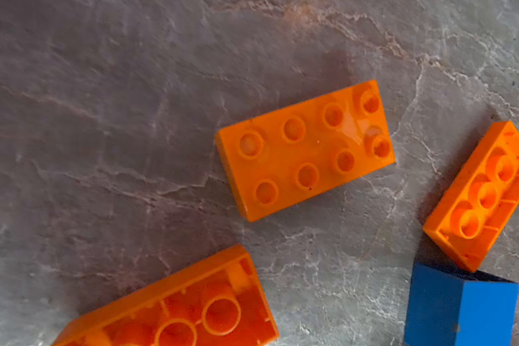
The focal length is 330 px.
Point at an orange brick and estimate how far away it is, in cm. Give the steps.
Location: (298, 150)
Opposite edges: (228, 177), (386, 123)
Span in the image = √((386 − 228)² + (177 − 123)²) = 167 px
True span ≈ 6.5 cm
Distance from the camera = focal length × true span / span in the image = 330 × 6.5 / 167 = 12.8 cm
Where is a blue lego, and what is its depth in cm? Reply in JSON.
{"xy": [460, 317], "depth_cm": 13.8}
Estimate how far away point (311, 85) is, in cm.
14.0
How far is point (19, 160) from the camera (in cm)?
11.0
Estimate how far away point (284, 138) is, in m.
0.12
